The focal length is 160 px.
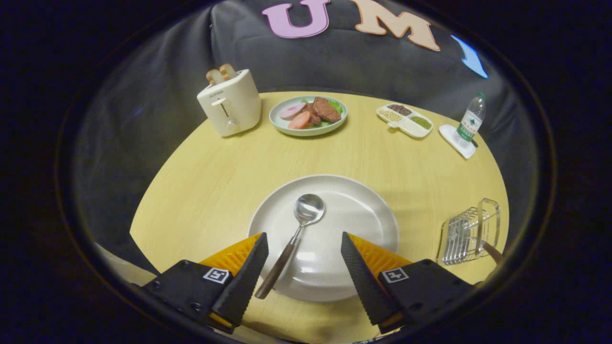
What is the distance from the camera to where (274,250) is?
206 mm

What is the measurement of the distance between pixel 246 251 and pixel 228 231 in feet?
0.572

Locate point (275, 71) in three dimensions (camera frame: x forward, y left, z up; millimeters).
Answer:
(539, 152, 556)

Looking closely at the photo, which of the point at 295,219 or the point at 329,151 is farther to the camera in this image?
the point at 329,151

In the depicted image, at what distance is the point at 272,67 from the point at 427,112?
0.685 m

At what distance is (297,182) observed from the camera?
10.01 inches

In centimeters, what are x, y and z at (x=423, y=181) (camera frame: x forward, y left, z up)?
(25.6, -23.3, -0.8)

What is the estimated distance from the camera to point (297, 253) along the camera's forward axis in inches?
8.06

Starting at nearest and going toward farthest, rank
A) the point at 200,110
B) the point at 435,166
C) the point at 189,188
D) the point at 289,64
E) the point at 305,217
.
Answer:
1. the point at 305,217
2. the point at 435,166
3. the point at 189,188
4. the point at 289,64
5. the point at 200,110

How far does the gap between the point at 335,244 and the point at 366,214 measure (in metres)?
0.071

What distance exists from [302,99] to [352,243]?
481 mm

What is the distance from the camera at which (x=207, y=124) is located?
497 mm

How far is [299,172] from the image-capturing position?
303 millimetres

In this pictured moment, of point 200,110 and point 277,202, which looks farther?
point 200,110

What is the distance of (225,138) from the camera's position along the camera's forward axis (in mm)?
408

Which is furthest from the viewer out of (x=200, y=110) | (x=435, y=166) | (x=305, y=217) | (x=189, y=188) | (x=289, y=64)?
(x=200, y=110)

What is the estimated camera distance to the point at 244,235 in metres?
0.236

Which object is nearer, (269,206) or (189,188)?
(269,206)

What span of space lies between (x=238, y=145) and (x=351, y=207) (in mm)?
328

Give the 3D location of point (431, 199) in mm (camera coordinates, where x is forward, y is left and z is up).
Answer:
(231, -238, -48)

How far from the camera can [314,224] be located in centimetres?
23.2

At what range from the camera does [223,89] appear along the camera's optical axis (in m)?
0.273

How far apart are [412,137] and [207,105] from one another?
541mm
